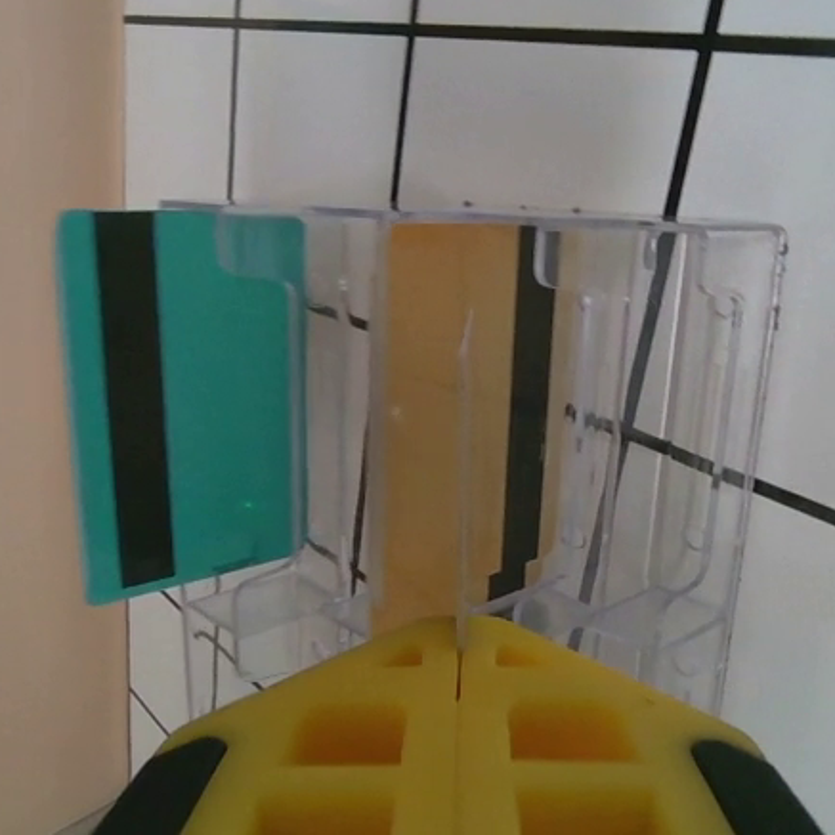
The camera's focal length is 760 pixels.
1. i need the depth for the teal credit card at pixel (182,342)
16.9 centimeters from the camera.
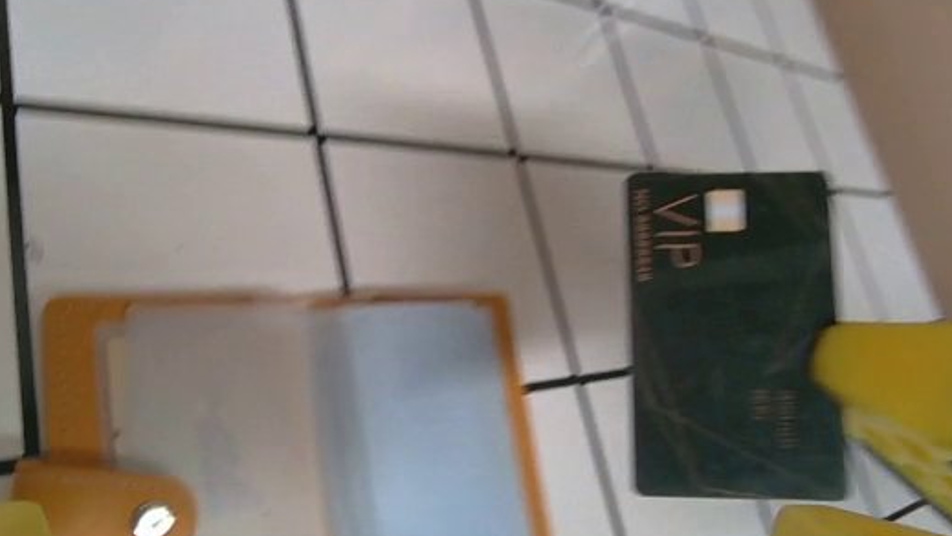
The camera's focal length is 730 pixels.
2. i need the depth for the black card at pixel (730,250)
19.2 centimeters from the camera.
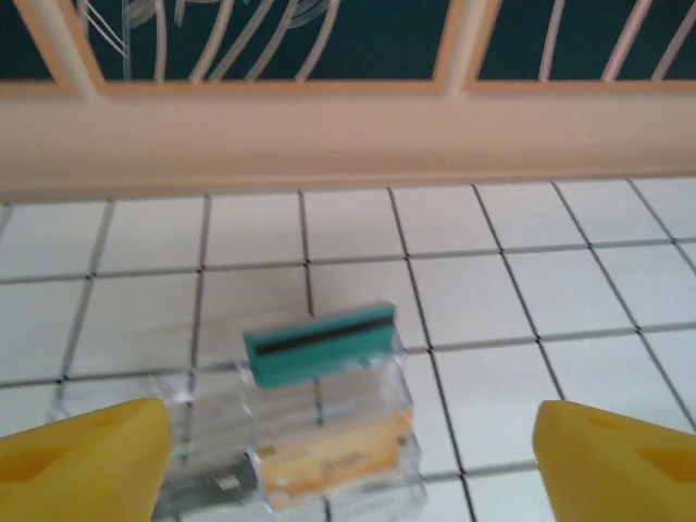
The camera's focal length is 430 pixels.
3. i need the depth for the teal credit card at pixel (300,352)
25.2 centimeters from the camera.
